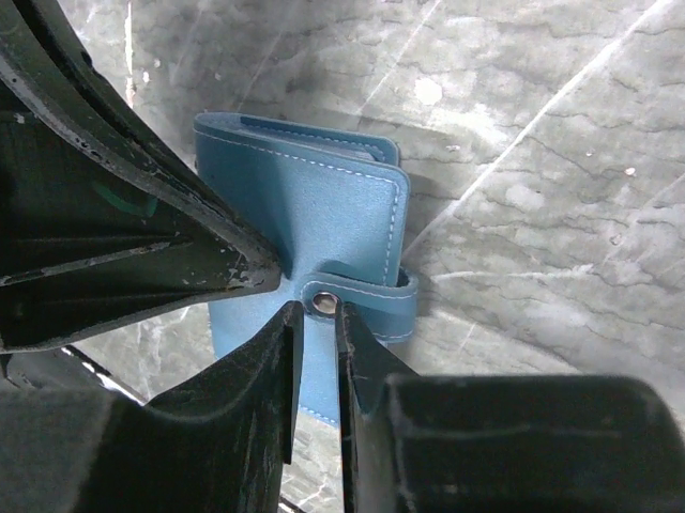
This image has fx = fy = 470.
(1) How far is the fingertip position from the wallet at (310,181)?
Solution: 1.7 inches
